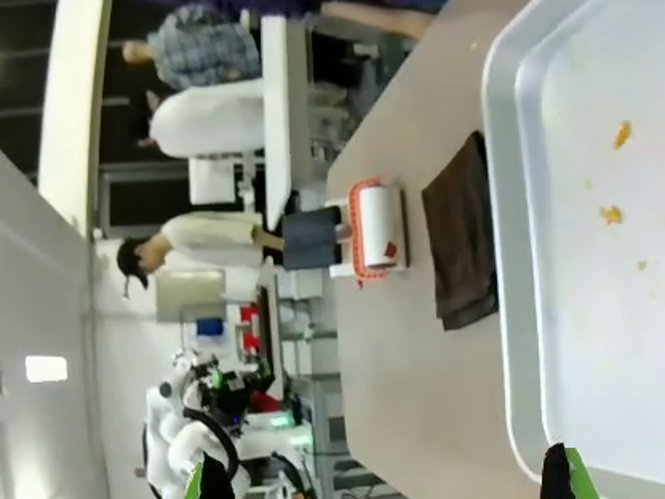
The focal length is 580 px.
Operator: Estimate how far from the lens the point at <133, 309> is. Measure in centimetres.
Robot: Somewhere near 612.5 cm.
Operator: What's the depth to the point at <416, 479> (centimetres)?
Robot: Estimated at 75.7 cm.
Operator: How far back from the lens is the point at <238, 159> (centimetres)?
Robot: About 529.8 cm.
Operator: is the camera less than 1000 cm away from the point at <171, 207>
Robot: yes
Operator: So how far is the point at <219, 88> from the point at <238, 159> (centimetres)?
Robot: 143.8 cm
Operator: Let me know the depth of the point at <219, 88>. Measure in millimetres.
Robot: I'd say 3889 mm.
